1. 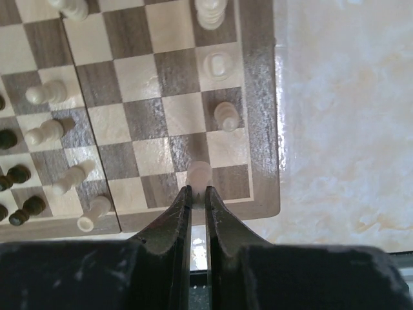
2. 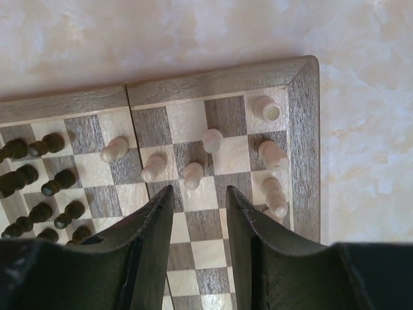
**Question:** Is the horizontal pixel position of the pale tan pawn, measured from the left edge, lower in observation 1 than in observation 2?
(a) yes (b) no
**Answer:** (a) yes

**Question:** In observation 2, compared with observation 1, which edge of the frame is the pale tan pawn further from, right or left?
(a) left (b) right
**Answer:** (a) left

